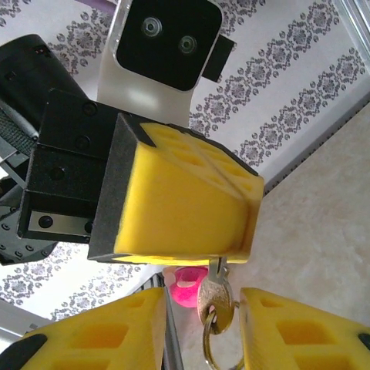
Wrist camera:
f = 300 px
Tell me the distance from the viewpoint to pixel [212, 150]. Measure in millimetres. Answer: 128 millimetres
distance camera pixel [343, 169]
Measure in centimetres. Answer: 54.3 centimetres
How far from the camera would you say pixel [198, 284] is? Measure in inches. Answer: 19.7 inches
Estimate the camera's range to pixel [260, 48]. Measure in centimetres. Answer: 64.7 centimetres
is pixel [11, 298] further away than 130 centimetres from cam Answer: Nope
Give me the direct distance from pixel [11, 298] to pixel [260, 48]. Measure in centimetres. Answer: 77.9 centimetres
